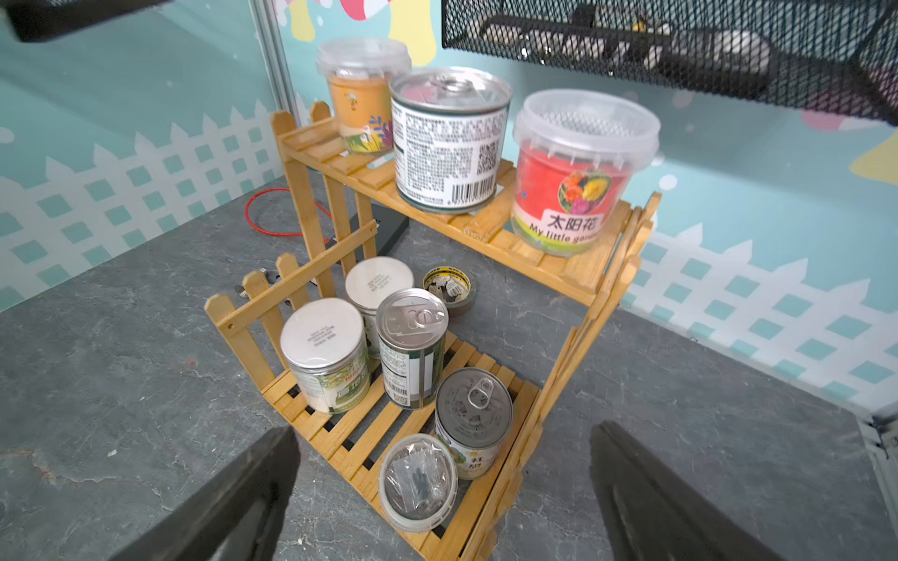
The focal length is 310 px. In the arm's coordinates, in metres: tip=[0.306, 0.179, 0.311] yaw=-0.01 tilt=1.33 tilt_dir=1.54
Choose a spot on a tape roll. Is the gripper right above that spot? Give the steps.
Tape roll: pixel (449, 289)
Where the gripper would land: below the image
Error right in the image: about 0.027 m
Error up in the image: about 0.353 m
Image right, in the arm's axes = (cos(yaw), sin(yaw)) = (cos(-0.01), sin(-0.01)) = (1.000, -0.010)
Image up, in the arm's axes = (-sin(yaw), cos(yaw)) = (0.010, 1.000)
Move = error right * image right + error up * image up = 0.027 * (1.000, -0.010) + 0.353 * (0.010, 1.000) = (0.031, 0.353) m
Goal = tip + move = (0.306, 0.179) + (0.031, 0.353) = (0.337, 0.532) m
Distance to move = sqrt(0.031^2 + 0.353^2) = 0.354 m
Lined up (within 0.02 m)? 0.354 >= 0.02, so no
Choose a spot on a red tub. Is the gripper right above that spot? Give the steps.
Red tub: pixel (578, 169)
Where the gripper would land: below the image
Error right in the image: about 0.059 m
Error up in the image: about 0.103 m
Image right, in the arm's axes = (cos(yaw), sin(yaw)) = (cos(-0.01), sin(-0.01)) = (1.000, -0.010)
Image up, in the arm's axes = (-sin(yaw), cos(yaw)) = (0.010, 1.000)
Move = error right * image right + error up * image up = 0.059 * (1.000, -0.010) + 0.103 * (0.010, 1.000) = (0.060, 0.102) m
Goal = tip + move = (0.306, 0.179) + (0.060, 0.102) = (0.366, 0.281) m
Distance to move = sqrt(0.060^2 + 0.102^2) = 0.118 m
Lined up (within 0.02 m)? 0.118 >= 0.02, so no
